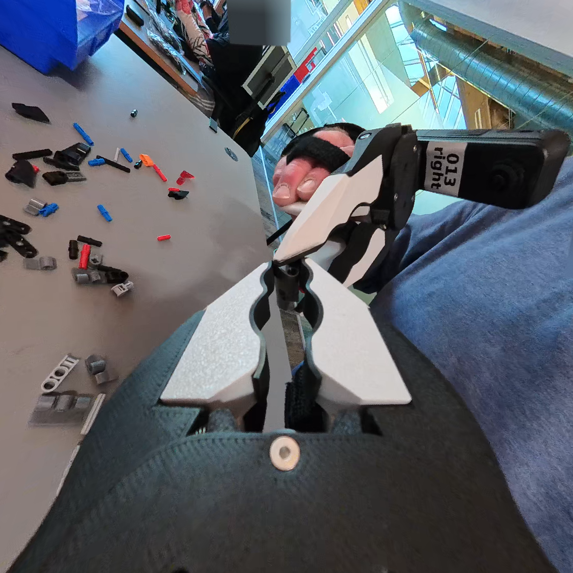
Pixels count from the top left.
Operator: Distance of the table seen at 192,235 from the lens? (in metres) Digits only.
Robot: 0.31
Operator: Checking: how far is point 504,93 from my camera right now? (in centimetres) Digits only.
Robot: 241
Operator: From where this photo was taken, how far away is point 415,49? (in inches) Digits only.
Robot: 131
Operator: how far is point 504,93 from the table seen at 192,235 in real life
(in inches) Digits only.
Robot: 143
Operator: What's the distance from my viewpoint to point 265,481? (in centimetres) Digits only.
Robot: 5
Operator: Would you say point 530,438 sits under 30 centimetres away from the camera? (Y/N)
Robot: Y
